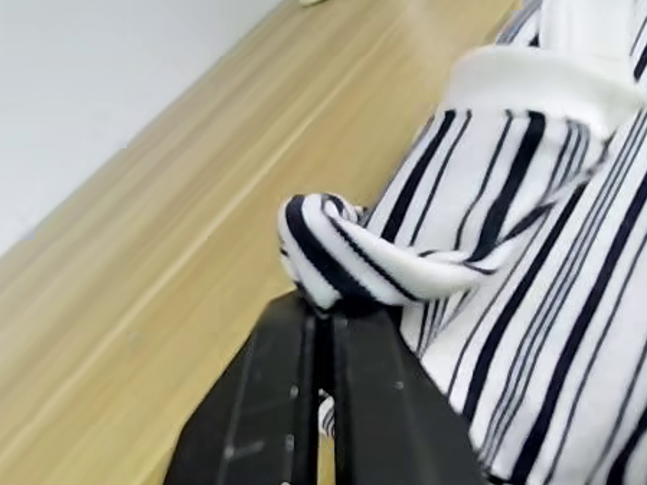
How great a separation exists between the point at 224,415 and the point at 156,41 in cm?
72.9

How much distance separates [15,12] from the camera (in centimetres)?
54.9

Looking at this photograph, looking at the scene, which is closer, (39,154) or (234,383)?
(234,383)

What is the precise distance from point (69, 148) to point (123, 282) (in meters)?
0.375

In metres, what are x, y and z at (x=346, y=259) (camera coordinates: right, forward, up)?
(0.004, 0.076, -0.003)

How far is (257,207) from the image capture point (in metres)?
0.307

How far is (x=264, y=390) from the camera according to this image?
0.203ft

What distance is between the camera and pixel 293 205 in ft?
0.273

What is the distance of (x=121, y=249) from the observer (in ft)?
1.294

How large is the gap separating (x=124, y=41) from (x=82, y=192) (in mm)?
229

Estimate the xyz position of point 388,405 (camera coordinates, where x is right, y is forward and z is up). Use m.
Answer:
(0.009, 0.059, -0.022)

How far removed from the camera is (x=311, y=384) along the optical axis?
0.064 meters

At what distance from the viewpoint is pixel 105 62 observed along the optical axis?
62.5 cm

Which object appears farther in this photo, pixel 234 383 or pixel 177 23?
pixel 177 23

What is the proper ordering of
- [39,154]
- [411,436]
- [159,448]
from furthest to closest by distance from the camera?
1. [39,154]
2. [159,448]
3. [411,436]

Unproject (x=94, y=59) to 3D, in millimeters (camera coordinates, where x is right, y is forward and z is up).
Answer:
(-322, 615, 257)

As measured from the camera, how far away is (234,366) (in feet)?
0.222

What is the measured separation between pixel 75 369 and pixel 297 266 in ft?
0.876

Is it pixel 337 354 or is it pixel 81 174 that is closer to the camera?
pixel 337 354

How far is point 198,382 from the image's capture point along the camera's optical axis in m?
0.211

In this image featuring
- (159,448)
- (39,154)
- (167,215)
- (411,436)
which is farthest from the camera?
(39,154)

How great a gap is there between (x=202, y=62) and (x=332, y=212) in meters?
0.725
